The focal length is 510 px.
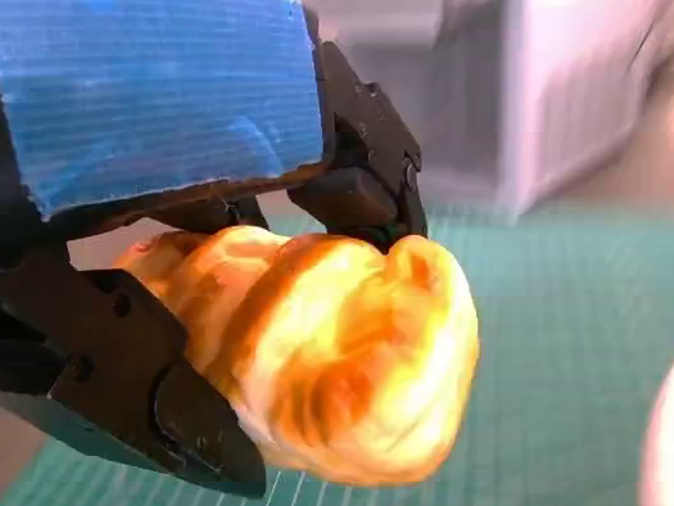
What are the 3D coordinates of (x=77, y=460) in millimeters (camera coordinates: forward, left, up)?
(217, 116, -93)

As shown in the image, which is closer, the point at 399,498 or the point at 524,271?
the point at 399,498

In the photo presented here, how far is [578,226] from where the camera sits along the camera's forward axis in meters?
0.314

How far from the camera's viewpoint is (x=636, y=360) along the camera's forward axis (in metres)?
0.224

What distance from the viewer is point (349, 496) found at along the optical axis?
18.8 cm

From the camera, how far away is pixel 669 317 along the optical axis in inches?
9.52

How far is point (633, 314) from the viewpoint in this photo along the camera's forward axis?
247mm

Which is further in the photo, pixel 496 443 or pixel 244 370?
pixel 496 443

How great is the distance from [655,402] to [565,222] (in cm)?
14.0

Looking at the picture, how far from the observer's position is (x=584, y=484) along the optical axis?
18.1 cm

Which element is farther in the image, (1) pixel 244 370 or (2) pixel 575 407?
(2) pixel 575 407

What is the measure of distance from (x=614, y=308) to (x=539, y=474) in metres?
0.105

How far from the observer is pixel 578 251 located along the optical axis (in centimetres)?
29.5

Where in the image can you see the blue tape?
(139, 76)

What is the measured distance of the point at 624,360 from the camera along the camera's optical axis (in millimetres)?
225

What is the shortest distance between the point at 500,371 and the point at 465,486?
0.059 meters

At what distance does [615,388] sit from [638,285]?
0.074 m

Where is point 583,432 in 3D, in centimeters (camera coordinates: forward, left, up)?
(19.9, -9.6, -7.0)
